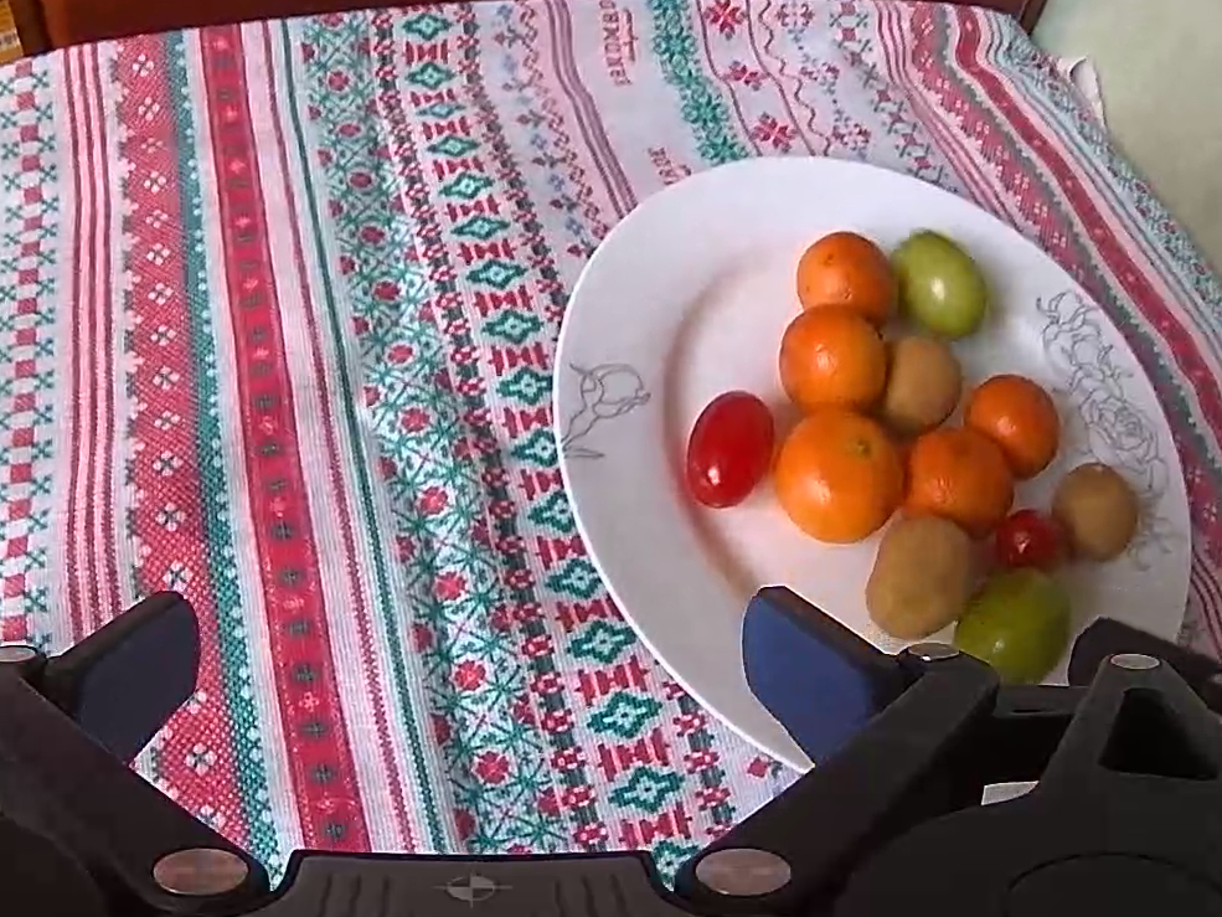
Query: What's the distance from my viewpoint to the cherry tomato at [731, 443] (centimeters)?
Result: ~21.9 centimeters
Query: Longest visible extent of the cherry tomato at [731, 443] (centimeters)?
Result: ~3.0 centimeters
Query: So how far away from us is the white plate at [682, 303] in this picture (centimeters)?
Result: ~25.7 centimeters
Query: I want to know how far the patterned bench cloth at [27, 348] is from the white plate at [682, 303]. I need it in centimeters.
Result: ~18.8 centimeters
